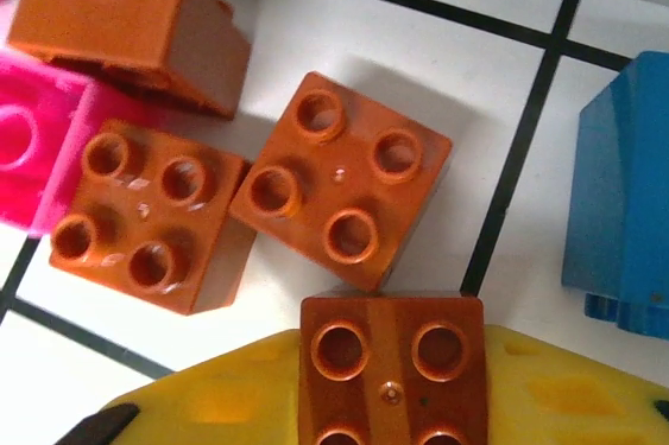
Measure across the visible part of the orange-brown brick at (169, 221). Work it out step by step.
Real span ≈ 3.5 cm
Opposite edges: (77, 190), (249, 248)
Span in the image = √((249 − 77)² + (248 − 190)²) = 182 px
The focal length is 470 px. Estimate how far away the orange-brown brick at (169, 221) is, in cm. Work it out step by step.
Distance = focal length × real span / span in the image = 470 × 3.5 / 182 = 9.0 cm
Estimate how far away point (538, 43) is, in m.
0.106
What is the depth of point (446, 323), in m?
0.076
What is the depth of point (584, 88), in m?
0.103
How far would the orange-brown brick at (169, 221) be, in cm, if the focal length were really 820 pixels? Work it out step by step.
Distance = focal length × real span / span in the image = 820 × 3.5 / 182 = 15.8 cm
